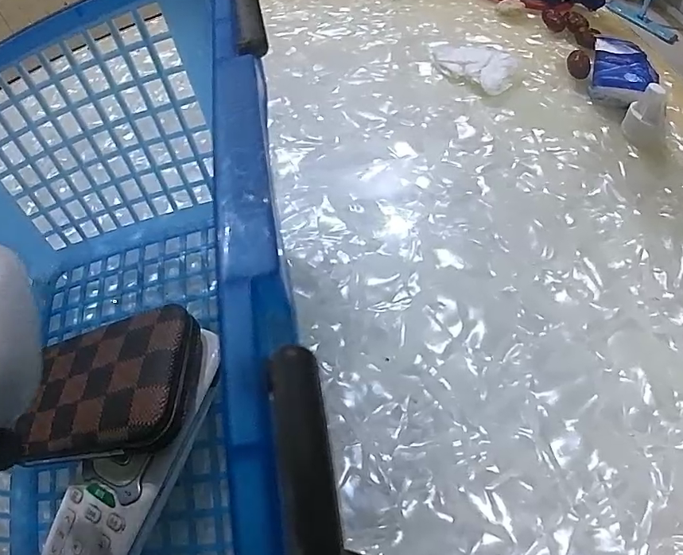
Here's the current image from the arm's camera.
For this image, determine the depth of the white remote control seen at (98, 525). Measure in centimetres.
approx. 14.5cm

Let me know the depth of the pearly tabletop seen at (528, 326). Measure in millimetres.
approx. 212mm

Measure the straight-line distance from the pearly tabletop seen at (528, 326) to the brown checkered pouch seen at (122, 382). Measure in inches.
approx. 6.9in

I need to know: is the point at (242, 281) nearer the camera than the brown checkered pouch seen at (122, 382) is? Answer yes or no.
yes

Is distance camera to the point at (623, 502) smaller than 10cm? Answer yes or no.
no

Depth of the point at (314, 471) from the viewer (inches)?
approx. 2.4in

